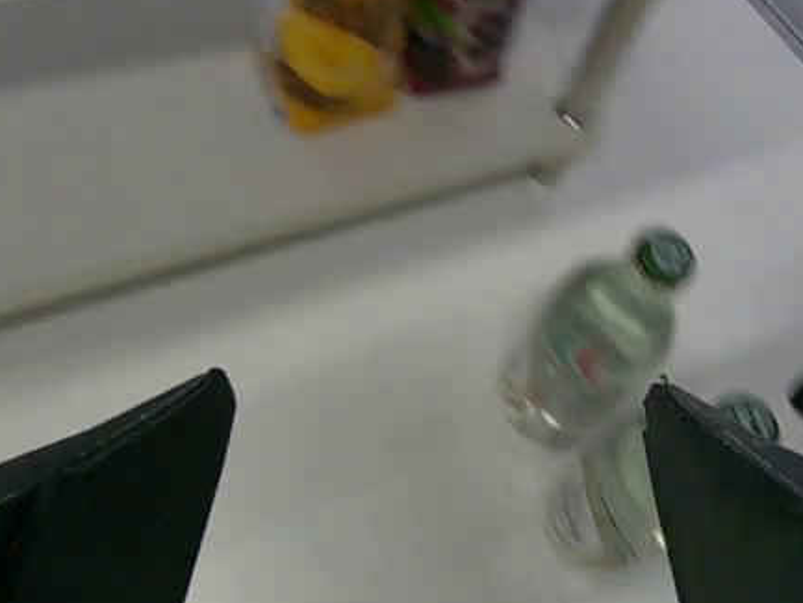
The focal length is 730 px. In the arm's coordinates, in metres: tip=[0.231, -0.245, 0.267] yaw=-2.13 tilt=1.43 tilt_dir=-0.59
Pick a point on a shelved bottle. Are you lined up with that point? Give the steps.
Shelved bottle: at (592, 349)
Going straight down, the gripper lands at: (326, 600)
Gap right in the picture: about 0.099 m
Gap up in the picture: about 0.095 m
Picture right, in the arm's axes = (cos(yaw), sin(yaw)) = (cos(-2.13), sin(-2.13)) = (-0.531, -0.848)
Picture up, in the arm's axes = (-sin(yaw), cos(yaw)) = (0.848, -0.531)
Move = gap right * picture right + gap up * picture up = 0.099 * (-0.531, -0.848) + 0.095 * (0.848, -0.531) = (0.028, -0.134) m
New position = tip + move = (0.231, -0.245) + (0.028, -0.134) = (0.259, -0.379) m
Length of the move = sqrt(0.028^2 + (-0.134)^2) = 0.137 m
Lined up (within 0.02 m)? 0.137 >= 0.02, so no
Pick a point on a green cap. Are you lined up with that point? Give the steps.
Green cap: at (662, 253)
Going straight down, the gripper lands at: (326, 600)
Gap right in the picture: about 0.109 m
Gap up in the picture: about 0.114 m
Picture right, in the arm's axes = (cos(yaw), sin(yaw)) = (cos(-2.13), sin(-2.13)) = (-0.531, -0.848)
Picture up, in the arm's axes = (-sin(yaw), cos(yaw)) = (0.848, -0.531)
Move = gap right * picture right + gap up * picture up = 0.109 * (-0.531, -0.848) + 0.114 * (0.848, -0.531) = (0.039, -0.153) m
New position = tip + move = (0.231, -0.245) + (0.039, -0.153) = (0.270, -0.398) m
Length of the move = sqrt(0.039^2 + (-0.153)^2) = 0.158 m
Lined up (within 0.02 m)? 0.158 >= 0.02, so no
